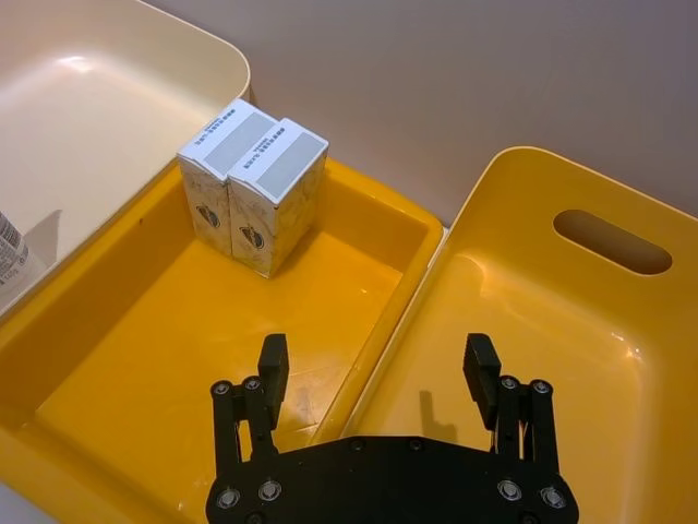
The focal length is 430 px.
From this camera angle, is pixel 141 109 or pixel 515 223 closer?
pixel 515 223

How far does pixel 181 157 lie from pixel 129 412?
0.164m

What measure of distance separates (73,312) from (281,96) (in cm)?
22.8

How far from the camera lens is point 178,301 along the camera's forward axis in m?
0.310

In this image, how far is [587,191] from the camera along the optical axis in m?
0.278

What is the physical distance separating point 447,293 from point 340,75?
186mm

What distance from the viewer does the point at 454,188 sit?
342 mm

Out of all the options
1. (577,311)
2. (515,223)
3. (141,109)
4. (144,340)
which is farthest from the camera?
(141,109)

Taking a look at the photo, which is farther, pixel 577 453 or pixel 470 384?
pixel 577 453

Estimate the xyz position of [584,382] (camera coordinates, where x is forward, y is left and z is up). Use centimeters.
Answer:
(32.3, -17.7, -9.2)

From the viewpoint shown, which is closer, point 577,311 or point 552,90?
point 552,90

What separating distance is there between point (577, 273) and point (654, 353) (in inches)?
3.44

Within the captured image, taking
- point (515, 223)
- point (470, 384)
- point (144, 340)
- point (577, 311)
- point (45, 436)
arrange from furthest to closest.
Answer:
1. point (577, 311)
2. point (515, 223)
3. point (144, 340)
4. point (45, 436)
5. point (470, 384)

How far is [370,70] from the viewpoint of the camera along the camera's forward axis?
0.984 feet

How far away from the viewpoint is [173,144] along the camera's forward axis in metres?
0.387

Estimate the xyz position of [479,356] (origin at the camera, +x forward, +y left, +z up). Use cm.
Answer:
(15.8, -4.7, -3.5)

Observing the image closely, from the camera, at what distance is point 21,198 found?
340 mm

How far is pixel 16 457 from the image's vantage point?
19.4 centimetres

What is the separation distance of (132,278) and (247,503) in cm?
22.2

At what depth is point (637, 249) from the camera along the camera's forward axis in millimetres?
295

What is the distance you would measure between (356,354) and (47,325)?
190mm

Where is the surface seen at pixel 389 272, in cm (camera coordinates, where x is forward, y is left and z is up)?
(34.5, -3.1, -0.8)

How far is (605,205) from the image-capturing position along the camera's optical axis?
0.917ft
